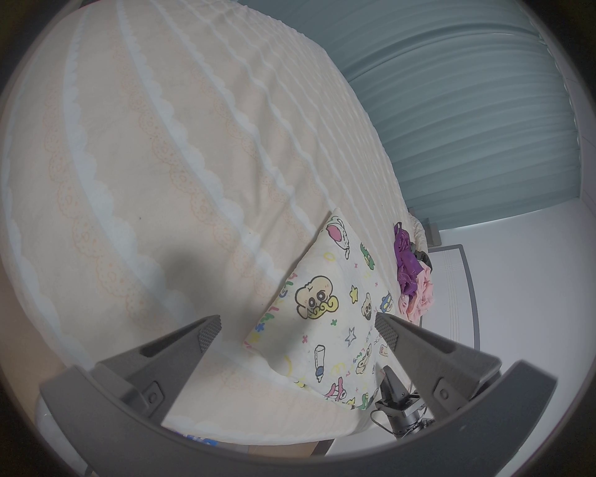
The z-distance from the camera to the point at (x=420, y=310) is 0.636 m.
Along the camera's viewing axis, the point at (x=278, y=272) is 0.149 m out.
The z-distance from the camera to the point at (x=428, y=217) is 1.460 m.
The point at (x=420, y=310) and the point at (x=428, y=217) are 1.308 m apart.
